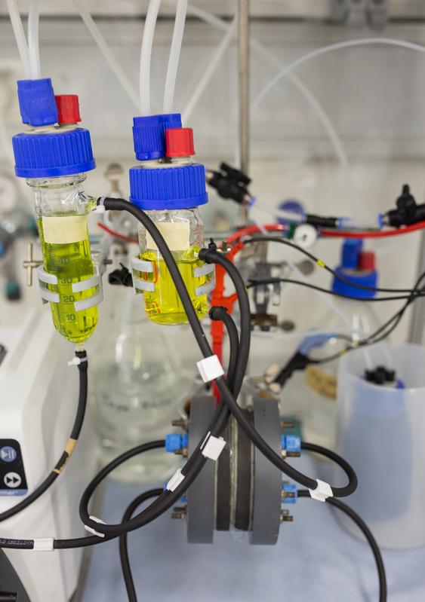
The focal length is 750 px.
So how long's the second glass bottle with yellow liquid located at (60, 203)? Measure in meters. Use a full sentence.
The longest measurement of the second glass bottle with yellow liquid located at (60, 203) is around 0.190 m.
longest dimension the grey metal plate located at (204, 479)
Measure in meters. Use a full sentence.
The maximum extent of the grey metal plate located at (204, 479) is roughly 0.109 m.
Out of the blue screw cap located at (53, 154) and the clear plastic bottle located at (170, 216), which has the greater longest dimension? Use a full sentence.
Comparing the blue screw cap located at (53, 154) and the clear plastic bottle located at (170, 216), the one that measures more along its longest axis is the clear plastic bottle.
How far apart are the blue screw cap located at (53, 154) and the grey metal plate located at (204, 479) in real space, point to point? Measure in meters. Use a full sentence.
The straight-line distance between the blue screw cap located at (53, 154) and the grey metal plate located at (204, 479) is 0.254 m.
